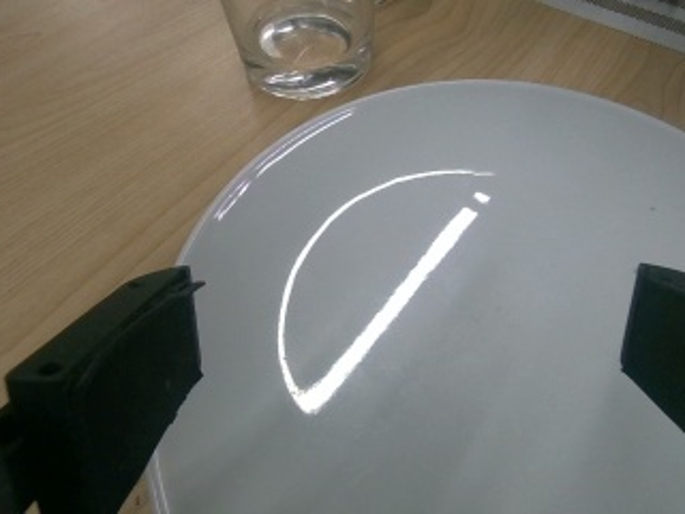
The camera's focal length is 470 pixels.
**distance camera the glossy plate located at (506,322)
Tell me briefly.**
14.6 centimetres or so.

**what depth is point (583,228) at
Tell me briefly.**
Roughly 16.0 centimetres.

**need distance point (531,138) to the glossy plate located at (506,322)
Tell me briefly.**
Around 7.5 centimetres.

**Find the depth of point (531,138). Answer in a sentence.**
Point (531,138) sits about 17.5 centimetres away.

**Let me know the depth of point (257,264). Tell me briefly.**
About 15.4 centimetres from the camera.

